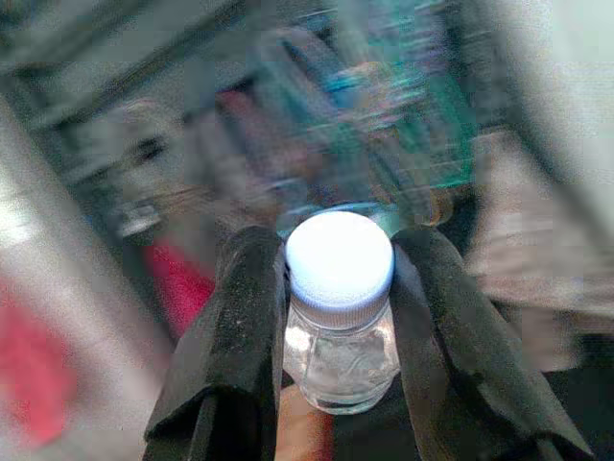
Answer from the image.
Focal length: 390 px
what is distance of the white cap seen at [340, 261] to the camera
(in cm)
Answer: About 9.2 centimeters.
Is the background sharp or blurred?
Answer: Heavily motion-blurred
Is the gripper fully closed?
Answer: No, its fingers are apart with a bottle between them.
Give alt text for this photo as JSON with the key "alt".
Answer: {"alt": "A small clear bottle with a white cap between dark gripper fingers, against a blurred, cluttered background"}
